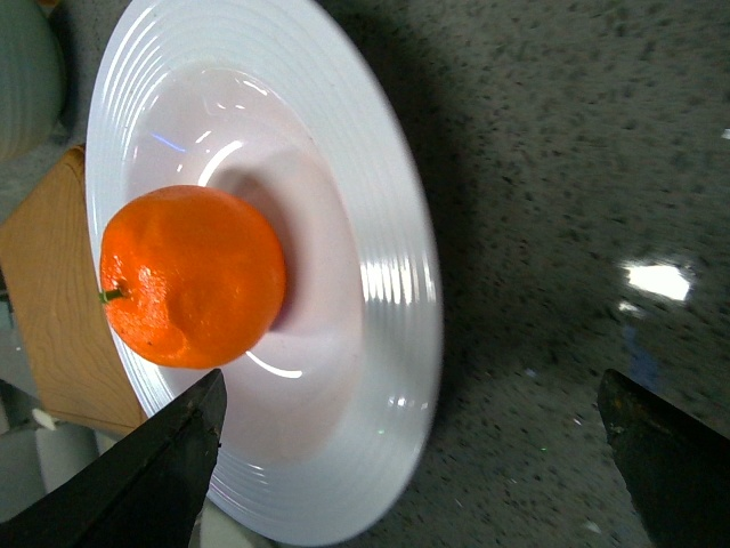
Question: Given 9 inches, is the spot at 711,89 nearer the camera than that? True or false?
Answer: true

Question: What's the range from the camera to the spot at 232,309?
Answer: 6.2 inches

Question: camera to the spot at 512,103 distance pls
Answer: 5.0 inches

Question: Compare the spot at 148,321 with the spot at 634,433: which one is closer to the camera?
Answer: the spot at 634,433

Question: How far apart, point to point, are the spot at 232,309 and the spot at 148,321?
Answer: 1.1 inches

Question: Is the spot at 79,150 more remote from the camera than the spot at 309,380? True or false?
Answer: true

